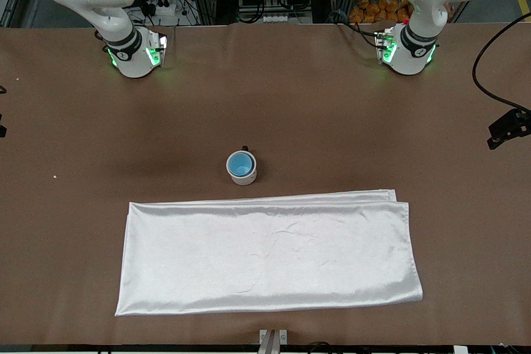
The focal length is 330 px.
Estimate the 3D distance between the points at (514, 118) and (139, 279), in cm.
101.1
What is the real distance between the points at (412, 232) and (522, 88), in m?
0.733
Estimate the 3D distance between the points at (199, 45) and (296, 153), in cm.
61.1
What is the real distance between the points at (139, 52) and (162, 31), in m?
0.218
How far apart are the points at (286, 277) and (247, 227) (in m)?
0.199
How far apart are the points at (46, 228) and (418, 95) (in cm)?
137.0
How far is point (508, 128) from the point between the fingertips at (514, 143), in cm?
10.7
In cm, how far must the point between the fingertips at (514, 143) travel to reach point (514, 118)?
11.7
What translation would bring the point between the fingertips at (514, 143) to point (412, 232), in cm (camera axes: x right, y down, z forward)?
-1.2, 23.5, 41.8
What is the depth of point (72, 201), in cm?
111.8
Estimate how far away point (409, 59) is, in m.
1.184
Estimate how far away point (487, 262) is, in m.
1.021
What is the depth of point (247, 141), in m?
1.183
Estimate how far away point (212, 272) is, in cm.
102.1
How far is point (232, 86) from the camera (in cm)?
125.8
